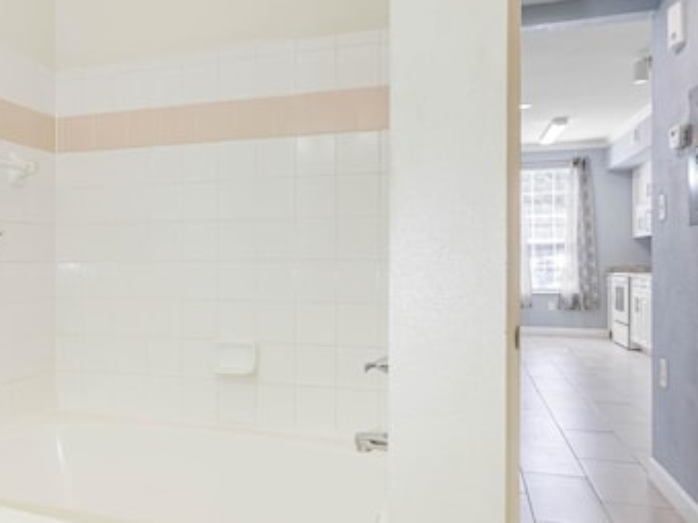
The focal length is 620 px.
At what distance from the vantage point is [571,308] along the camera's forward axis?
28.0 ft

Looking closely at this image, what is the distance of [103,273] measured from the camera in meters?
2.39

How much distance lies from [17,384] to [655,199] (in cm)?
319

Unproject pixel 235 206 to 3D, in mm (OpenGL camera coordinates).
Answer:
(-430, 206, -2265)

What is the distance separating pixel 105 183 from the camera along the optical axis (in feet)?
7.79

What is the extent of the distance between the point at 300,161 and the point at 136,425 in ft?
3.78

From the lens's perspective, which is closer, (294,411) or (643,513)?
(294,411)

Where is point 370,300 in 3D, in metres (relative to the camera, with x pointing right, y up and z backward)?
(0.06, -0.13, -2.18)

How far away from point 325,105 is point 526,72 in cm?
340

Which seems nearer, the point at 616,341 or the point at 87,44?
the point at 87,44

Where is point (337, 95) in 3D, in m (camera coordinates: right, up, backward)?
(-0.05, 0.58, -2.18)

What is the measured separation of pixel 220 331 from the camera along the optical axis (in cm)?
229

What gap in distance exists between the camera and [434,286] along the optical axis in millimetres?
1074

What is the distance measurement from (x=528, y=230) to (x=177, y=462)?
7.34 meters

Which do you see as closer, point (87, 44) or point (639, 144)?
point (87, 44)

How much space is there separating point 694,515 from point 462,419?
2294 millimetres

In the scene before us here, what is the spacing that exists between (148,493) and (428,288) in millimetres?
1565

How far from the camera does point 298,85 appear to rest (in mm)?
2213

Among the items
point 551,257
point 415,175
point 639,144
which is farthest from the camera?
point 551,257

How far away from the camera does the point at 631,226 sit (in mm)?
8353

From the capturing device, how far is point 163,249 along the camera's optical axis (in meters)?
2.33

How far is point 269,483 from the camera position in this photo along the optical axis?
6.83 ft

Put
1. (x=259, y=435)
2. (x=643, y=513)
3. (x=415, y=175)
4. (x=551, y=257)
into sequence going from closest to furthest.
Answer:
(x=415, y=175)
(x=259, y=435)
(x=643, y=513)
(x=551, y=257)
